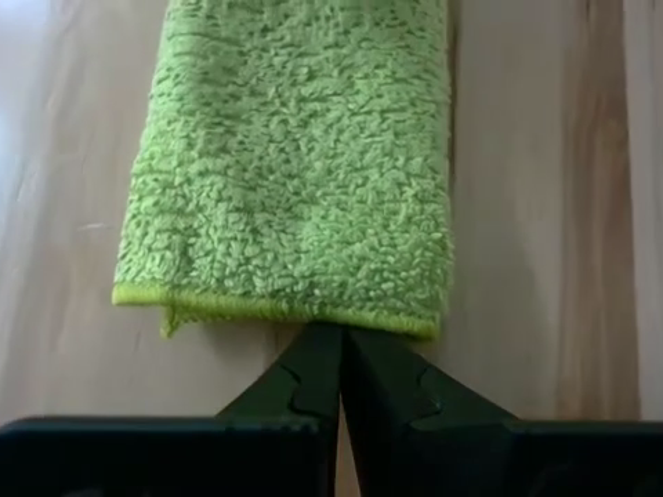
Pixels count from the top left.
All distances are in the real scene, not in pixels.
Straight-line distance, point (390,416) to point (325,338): 1.0 in.
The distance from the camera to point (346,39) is 4.2 in.
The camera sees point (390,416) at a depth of 2.6 in.
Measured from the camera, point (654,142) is 4.6 in away.
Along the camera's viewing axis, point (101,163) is 4.9 in out.
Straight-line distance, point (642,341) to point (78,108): 6.4 in.
